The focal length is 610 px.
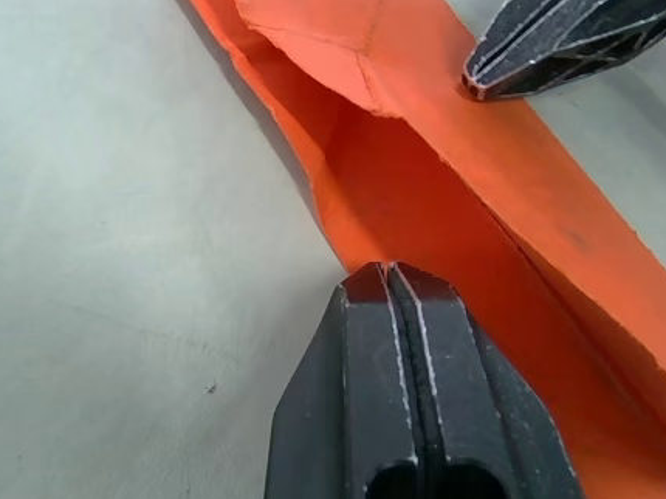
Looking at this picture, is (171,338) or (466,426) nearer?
(466,426)

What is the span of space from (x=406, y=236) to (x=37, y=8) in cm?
8.5

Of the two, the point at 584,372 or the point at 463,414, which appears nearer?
the point at 463,414

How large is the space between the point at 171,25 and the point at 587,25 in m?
0.086

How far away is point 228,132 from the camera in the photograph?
0.380 ft

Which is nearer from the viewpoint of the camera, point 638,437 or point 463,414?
point 463,414

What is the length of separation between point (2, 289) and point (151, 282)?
21 millimetres

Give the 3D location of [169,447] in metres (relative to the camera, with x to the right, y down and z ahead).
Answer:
(-0.023, 0.027, 0.085)

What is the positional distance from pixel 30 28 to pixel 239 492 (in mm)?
94

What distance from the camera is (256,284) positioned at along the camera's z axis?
10.2cm

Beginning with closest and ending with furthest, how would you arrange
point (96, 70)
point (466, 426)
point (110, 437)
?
point (466, 426) < point (110, 437) < point (96, 70)

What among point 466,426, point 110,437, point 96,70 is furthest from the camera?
point 96,70

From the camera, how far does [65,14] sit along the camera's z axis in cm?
12.0

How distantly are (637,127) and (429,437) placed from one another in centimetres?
13.6

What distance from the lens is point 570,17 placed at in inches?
4.84

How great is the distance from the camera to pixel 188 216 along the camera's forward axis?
10.5cm

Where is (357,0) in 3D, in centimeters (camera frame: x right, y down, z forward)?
(0.5, -5.4, 13.2)

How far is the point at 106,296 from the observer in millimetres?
93

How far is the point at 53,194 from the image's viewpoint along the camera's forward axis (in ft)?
0.326

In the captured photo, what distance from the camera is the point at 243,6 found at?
4.52 inches

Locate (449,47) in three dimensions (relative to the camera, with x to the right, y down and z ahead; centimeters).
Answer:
(2.7, -4.7, 14.0)

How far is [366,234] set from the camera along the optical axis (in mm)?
107

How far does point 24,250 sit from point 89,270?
10 mm
